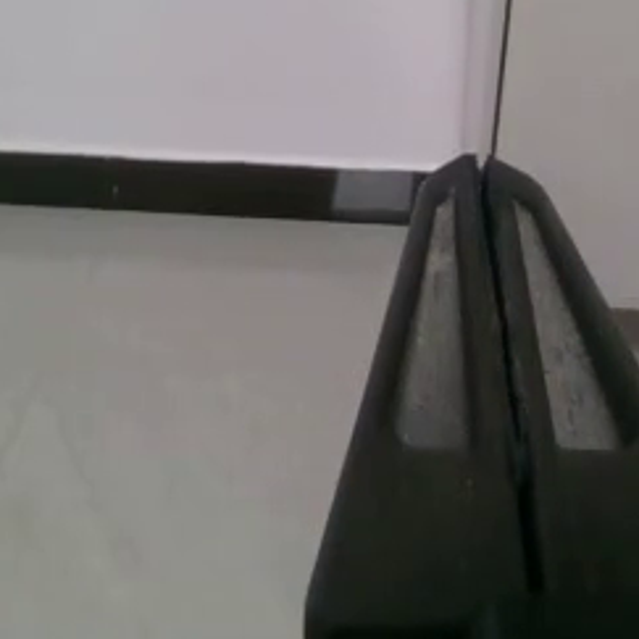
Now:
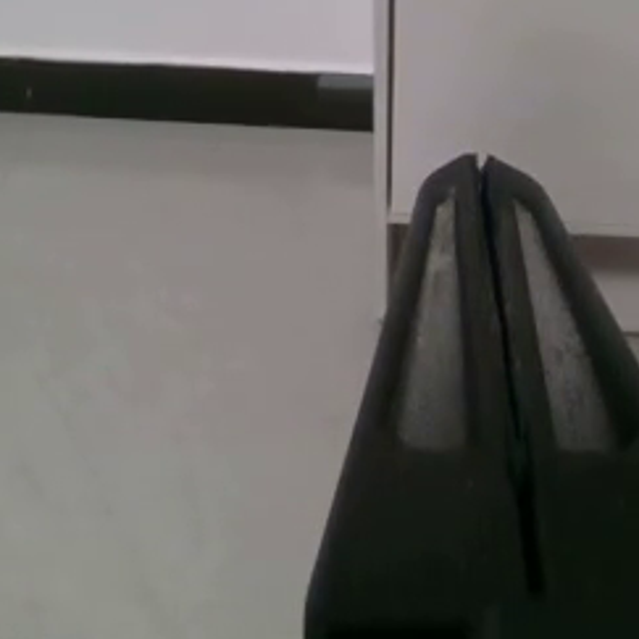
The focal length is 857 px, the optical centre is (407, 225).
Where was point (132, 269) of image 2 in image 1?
[221, 351]
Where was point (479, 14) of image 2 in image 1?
[577, 104]
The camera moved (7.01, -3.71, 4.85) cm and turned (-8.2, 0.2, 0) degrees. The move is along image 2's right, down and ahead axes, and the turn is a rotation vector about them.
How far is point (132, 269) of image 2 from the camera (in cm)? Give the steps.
In image 1: (221, 351)
Lens distortion: small
Corrected for the turn = (221, 351) rotated by (8.2, -0.2, 0) degrees = (220, 228)
Shift in x = 220 - 132 = 88 px
Pixels from centre = 220 - 407 = -187 px
Depth = (focal length * move right - pixels from centre * move ahead) / shift = (857 * 7.01 - (-187) * 4.85) / 88 = (6007.57 - (-906.95)) / 88 = 6914.52 / 88 = 78.6 cm
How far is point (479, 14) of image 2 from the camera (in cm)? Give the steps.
In image 1: (577, 104)
Lens distortion: small
Corrected for the turn = (577, 104) rotated by (8.2, -0.2, 0) degrees = (579, -24)
Shift in x = 579 - 479 = 100 px
Pixels from centre = 579 - 407 = 172 px
Depth = (focal length * move right - pixels from centre * move ahead) / shift = (857 * 7.01 - 172 * 4.85) / 100 = (6007.57 - 834.2) / 100 = 5173.37 / 100 = 51.7 cm
